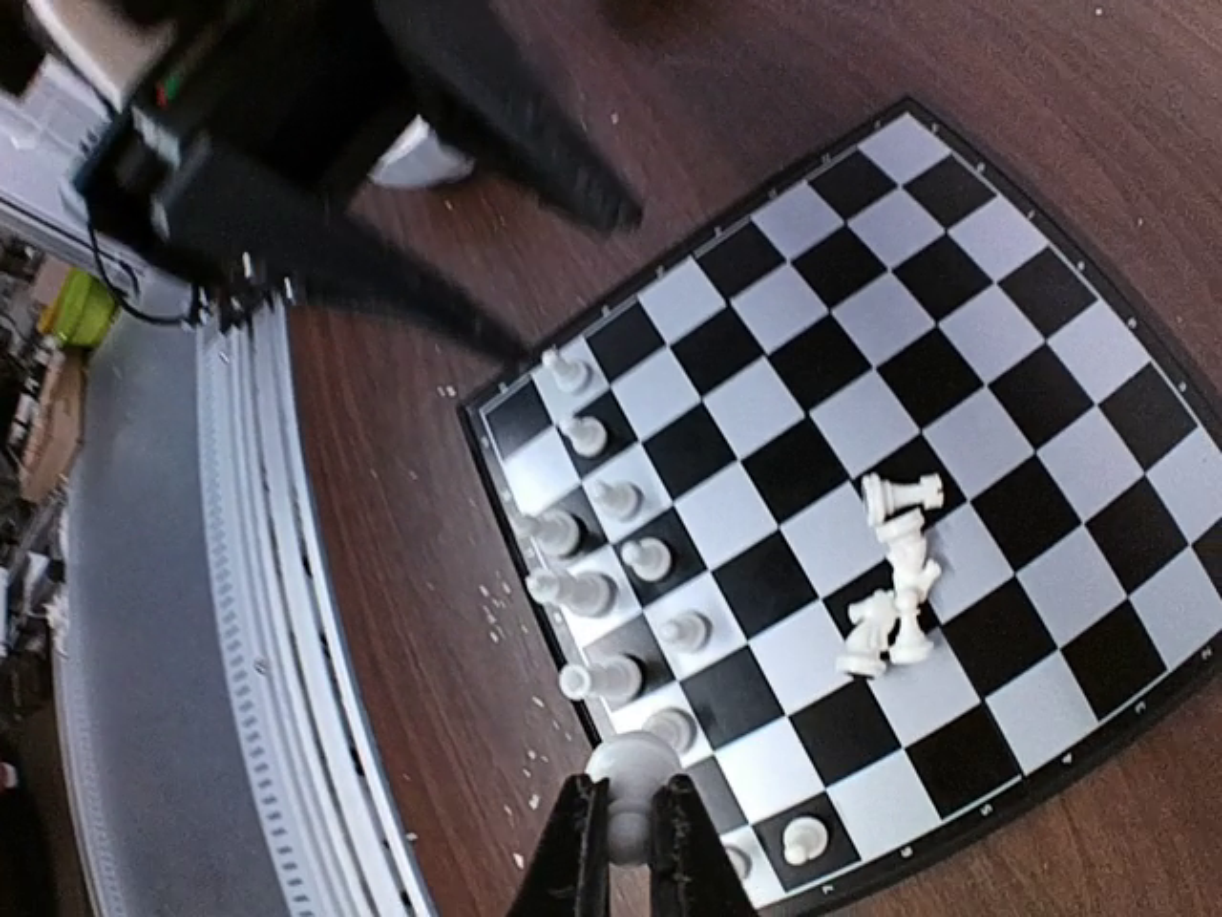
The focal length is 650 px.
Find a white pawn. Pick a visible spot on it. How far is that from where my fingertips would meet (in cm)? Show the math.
Where the fingertips would meet: at (631, 800), depth ≈ 9.2 cm
White pawn: at (646, 554), depth ≈ 25.1 cm
Ahead = object depth - fingertip depth = 25.1 - 9.2 = 15.9 cm
Right of the fingertips ≈ 0.8 cm
Down from the fingertips ≈ -1.5 cm
Distance = √(ahead² + right² + down²) = √(15.9² + 0.8² + (-1.5)²) = 16.0 cm
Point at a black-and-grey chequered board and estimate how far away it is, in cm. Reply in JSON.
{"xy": [884, 316], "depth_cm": 24.1}
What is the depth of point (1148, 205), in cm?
21.1
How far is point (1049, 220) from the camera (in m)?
0.217
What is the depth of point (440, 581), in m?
0.323
